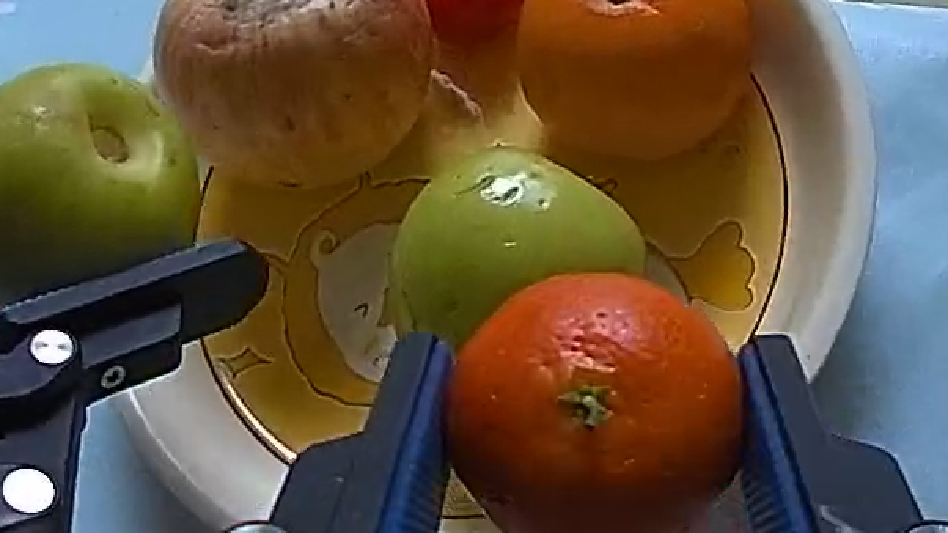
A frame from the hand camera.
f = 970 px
open gripper how much for the glossy round orange @ (596,393)?
[A] 2.8 inches [B] 5.7 inches [C] 1.3 inches
C
Of the cream ceramic bowl @ (203,428) and the glossy round orange @ (596,393), which is a longer way from the camera?
[A] the cream ceramic bowl [B] the glossy round orange
A
Distance from the cream ceramic bowl @ (203,428) to the glossy round orange @ (596,393)?
[A] 9.9 inches [B] 3.7 inches [C] 6.0 inches
C
